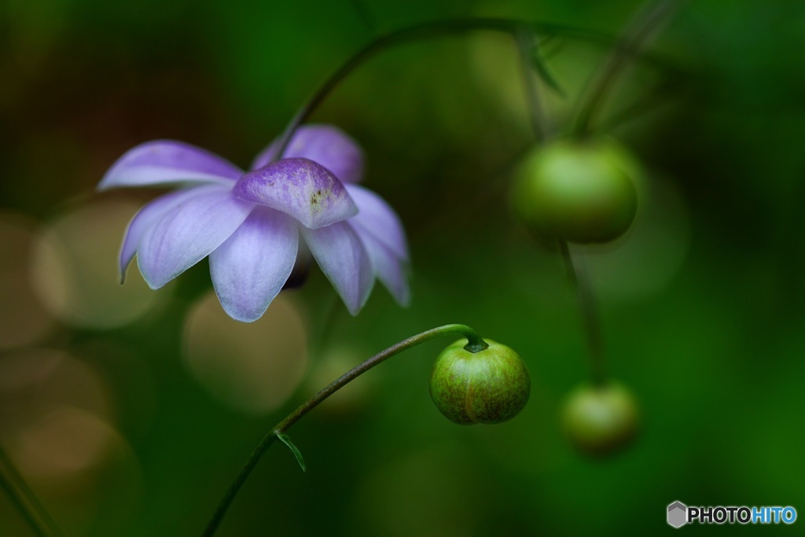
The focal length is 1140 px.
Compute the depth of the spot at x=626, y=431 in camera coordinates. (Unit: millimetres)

The estimated depth of the spot at x=626, y=431 from the camera is 137 millimetres.

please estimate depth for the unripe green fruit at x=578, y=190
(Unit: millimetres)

From where the picture was taken, the unripe green fruit at x=578, y=190 is about 115 millimetres away.

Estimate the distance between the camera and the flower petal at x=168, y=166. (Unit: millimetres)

The camera sees the flower petal at x=168, y=166 at a depth of 120 millimetres.

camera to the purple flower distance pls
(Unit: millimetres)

The camera sees the purple flower at a depth of 115 millimetres.

